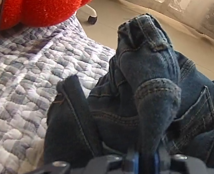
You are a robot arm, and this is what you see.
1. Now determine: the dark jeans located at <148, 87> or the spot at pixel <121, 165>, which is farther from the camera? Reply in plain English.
For the dark jeans located at <148, 87> versus the spot at pixel <121, 165>, the deeper object is the dark jeans located at <148, 87>.
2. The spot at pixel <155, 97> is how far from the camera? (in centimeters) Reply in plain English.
The z-distance from the camera to the spot at pixel <155, 97> is 12.9 centimetres.
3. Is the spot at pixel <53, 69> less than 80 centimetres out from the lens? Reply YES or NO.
YES.
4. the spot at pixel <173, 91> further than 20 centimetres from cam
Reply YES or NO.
NO.
